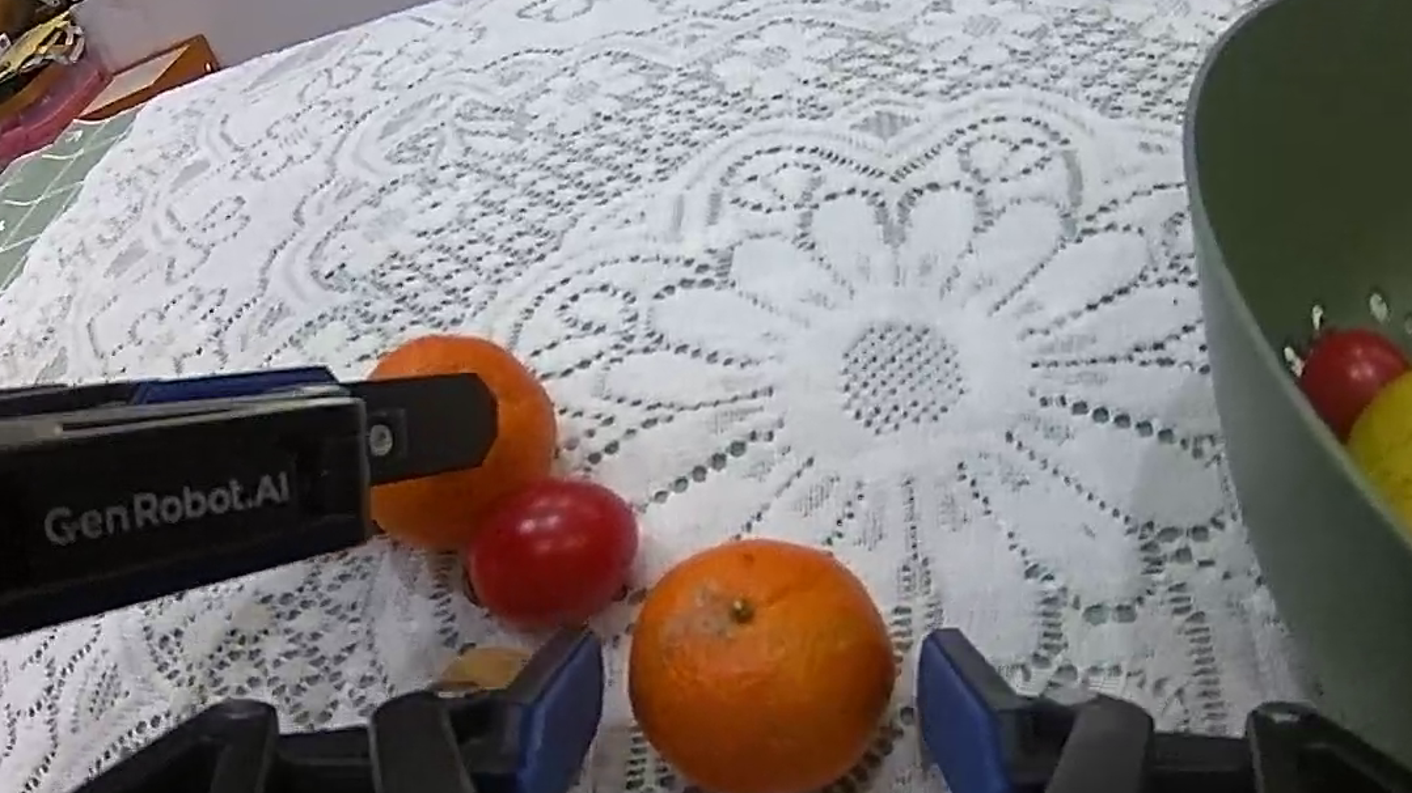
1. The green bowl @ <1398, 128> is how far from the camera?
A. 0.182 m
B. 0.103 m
A.
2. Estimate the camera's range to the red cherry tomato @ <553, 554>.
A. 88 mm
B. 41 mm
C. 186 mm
C.
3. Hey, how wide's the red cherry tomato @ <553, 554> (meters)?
0.030 m.
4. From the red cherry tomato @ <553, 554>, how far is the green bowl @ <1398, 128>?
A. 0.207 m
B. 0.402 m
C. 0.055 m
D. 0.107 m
A.
